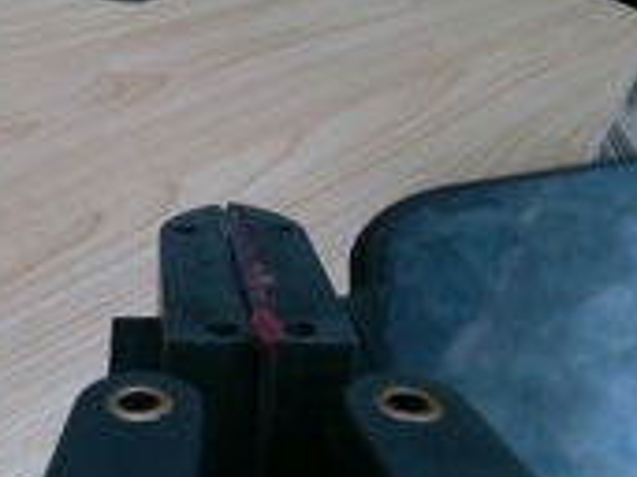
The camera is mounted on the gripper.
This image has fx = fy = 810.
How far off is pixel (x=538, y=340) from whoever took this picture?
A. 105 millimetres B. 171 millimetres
A.
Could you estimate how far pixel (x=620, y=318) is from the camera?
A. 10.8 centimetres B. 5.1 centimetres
A.
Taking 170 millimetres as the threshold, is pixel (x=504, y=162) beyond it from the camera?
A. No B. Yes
B.
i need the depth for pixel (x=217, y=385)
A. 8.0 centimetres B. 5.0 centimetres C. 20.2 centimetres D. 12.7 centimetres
A.
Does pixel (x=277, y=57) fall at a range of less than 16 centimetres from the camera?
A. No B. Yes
A.
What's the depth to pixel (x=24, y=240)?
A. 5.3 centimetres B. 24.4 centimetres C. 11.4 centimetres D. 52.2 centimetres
B.
